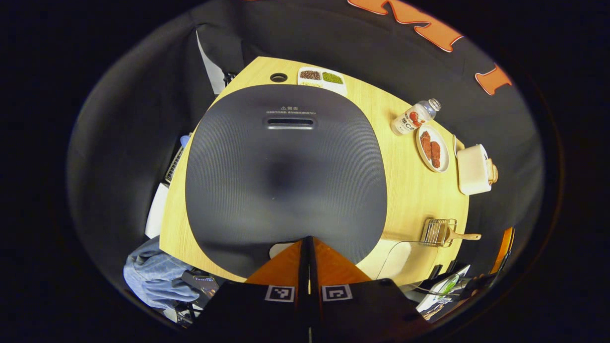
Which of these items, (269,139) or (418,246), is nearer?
(269,139)

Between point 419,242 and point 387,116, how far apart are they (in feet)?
1.600

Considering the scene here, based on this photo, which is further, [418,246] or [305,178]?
[418,246]

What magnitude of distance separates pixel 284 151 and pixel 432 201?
21.88 inches

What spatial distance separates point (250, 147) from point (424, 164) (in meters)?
0.567

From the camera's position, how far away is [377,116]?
454 mm

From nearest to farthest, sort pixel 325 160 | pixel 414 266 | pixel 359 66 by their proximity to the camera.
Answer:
pixel 325 160 → pixel 414 266 → pixel 359 66

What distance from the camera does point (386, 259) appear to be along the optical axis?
33.0 cm

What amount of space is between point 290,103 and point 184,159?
0.323 m

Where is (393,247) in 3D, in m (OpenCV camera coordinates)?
(0.245, 0.236, 0.342)

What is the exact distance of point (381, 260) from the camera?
1.071 ft

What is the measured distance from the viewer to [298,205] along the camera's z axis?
0.458 feet

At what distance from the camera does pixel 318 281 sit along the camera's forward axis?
7.5cm

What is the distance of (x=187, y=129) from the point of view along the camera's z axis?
797mm

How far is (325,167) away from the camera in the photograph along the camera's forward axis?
15.2 centimetres

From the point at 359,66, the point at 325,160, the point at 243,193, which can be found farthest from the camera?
the point at 359,66

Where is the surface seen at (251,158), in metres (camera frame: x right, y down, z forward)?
(-0.048, -0.014, 0.138)

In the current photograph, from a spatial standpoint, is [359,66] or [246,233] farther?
[359,66]

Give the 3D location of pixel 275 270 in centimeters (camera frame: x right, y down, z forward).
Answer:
(-2.0, 7.6, 8.6)

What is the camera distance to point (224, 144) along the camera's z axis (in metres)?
0.135

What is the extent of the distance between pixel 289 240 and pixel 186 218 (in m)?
0.287

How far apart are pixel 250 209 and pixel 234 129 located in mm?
89

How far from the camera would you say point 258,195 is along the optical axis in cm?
13.3
